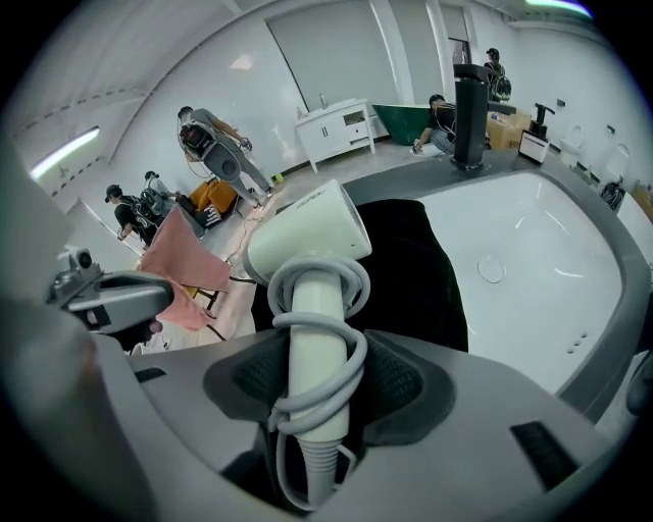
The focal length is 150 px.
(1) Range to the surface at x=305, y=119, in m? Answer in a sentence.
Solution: Measured from the camera, the surface at x=305, y=119 is 1.629 m away.
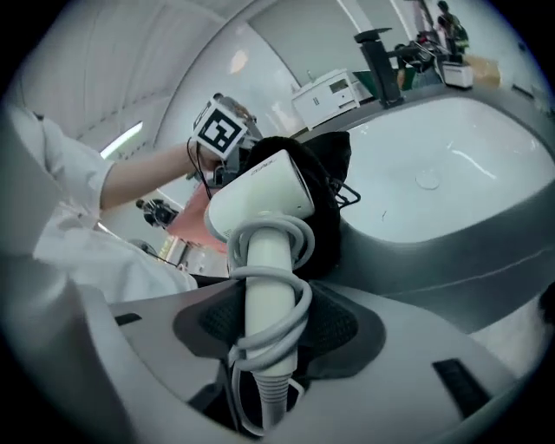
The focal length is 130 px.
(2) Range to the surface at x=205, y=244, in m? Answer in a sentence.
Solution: Measured from the camera, the surface at x=205, y=244 is 1.119 m away.
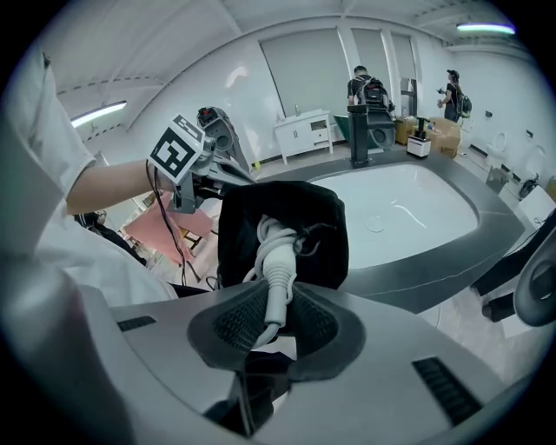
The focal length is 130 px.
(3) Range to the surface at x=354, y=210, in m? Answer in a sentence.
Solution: Measured from the camera, the surface at x=354, y=210 is 0.411 m away.
